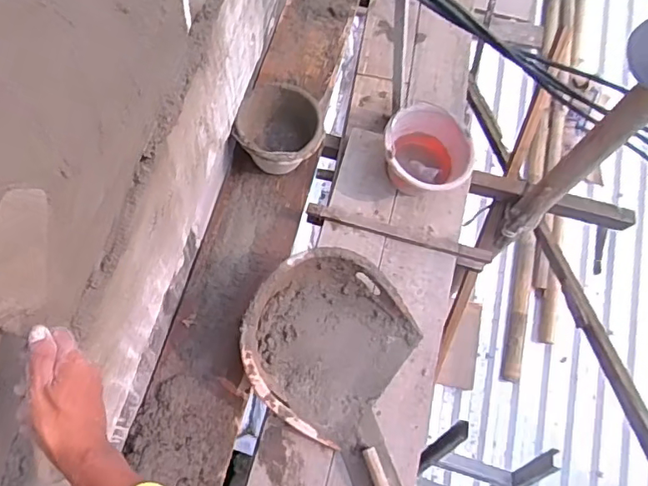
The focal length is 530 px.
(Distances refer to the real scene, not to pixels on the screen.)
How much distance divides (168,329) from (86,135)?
0.897 meters

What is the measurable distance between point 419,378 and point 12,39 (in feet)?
3.952

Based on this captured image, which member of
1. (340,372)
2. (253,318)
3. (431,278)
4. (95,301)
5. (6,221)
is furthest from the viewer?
(431,278)

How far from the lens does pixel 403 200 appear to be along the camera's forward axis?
158.6 cm

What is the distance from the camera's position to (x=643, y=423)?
131.0 cm

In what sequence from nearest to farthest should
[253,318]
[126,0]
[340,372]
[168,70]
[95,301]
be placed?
[126,0], [95,301], [168,70], [253,318], [340,372]

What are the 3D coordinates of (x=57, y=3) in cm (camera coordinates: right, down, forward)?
(-25.3, -22.7, 48.0)

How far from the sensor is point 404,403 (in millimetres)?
1365

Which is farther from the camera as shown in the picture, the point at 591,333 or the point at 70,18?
the point at 591,333

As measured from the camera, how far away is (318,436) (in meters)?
1.306

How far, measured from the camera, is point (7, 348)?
21.33 inches

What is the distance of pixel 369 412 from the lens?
134.4 centimetres

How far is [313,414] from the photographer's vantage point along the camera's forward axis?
1.313 metres

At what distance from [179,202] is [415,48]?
46.32 inches

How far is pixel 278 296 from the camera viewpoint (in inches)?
53.58

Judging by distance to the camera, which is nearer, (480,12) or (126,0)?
(126,0)

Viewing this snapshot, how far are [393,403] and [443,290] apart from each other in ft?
1.126

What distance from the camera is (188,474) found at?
1216mm

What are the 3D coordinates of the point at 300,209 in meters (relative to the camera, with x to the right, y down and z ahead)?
(-0.077, -0.103, 1.639)

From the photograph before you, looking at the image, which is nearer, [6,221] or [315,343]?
[6,221]

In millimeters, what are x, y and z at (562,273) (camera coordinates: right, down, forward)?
(698, 90, 1623)

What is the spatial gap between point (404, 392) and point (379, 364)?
0.091m

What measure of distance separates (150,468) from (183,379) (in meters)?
0.230
